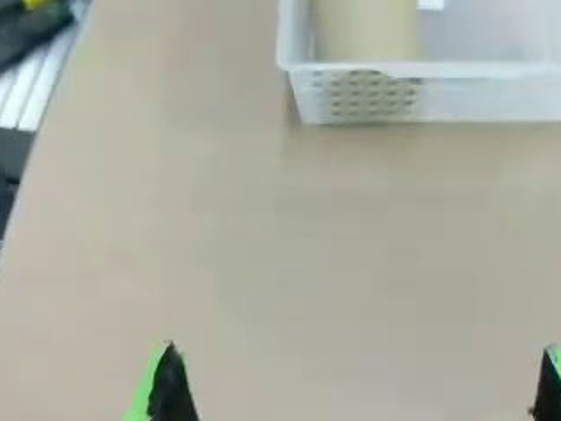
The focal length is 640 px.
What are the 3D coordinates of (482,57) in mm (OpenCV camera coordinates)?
(149, -114, 453)

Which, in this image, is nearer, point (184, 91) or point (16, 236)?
point (16, 236)

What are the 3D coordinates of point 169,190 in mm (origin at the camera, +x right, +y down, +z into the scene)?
(-73, -13, 417)

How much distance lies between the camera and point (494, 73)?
358 millimetres

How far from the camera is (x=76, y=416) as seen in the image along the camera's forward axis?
0.34 meters

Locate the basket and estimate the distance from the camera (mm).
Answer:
(438, 94), 391 mm

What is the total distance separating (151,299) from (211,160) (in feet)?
0.34

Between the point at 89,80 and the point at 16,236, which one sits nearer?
the point at 16,236

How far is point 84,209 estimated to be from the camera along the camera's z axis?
41.6 centimetres

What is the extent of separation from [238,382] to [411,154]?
0.18 m

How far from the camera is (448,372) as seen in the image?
336 millimetres

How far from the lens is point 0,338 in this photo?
37.1 centimetres

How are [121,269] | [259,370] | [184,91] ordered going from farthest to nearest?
[184,91]
[121,269]
[259,370]

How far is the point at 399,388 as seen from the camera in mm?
334

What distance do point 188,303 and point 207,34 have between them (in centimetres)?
22.6

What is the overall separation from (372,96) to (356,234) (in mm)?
86

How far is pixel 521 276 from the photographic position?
36.0cm

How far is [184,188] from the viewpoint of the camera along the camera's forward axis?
0.42m
